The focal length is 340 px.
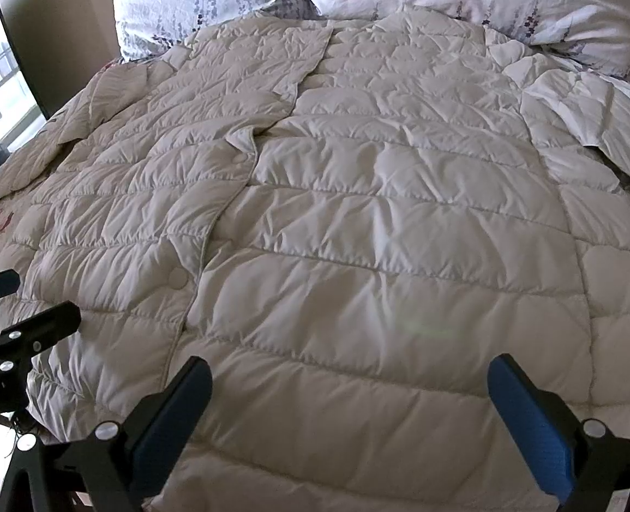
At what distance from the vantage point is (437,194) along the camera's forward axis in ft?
0.511

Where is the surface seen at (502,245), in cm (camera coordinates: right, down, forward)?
(8.3, -0.5, 13.2)

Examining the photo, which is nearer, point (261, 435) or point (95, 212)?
point (261, 435)

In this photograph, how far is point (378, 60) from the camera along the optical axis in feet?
0.968

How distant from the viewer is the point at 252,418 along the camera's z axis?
107 mm

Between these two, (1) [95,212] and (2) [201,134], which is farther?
(2) [201,134]

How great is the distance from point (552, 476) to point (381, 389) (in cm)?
6.5

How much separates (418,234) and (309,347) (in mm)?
68

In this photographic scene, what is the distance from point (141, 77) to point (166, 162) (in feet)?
0.886

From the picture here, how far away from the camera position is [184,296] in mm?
142

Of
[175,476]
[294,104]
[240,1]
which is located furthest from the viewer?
[240,1]

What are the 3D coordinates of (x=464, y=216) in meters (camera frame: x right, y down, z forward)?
(0.070, -0.019, 0.145)

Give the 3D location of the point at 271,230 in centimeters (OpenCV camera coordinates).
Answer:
(-2.1, -1.2, 15.7)

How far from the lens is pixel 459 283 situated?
12.5 cm

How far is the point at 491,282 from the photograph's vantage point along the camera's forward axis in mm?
123

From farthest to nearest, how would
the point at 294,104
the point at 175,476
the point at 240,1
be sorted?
1. the point at 240,1
2. the point at 294,104
3. the point at 175,476

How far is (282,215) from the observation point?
16.2cm

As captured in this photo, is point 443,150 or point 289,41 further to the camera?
point 289,41

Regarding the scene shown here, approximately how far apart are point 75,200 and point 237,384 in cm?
21.6

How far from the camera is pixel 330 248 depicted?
0.476 ft

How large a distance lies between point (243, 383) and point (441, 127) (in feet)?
0.621

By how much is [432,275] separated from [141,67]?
0.478 meters

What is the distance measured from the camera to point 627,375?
88 mm
